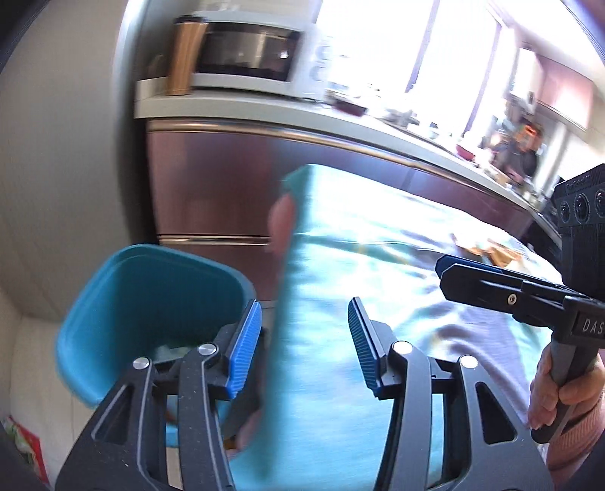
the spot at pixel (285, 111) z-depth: 0.44m
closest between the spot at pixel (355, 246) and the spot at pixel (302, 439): the spot at pixel (302, 439)
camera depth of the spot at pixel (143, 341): 0.28m
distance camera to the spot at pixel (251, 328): 0.10m
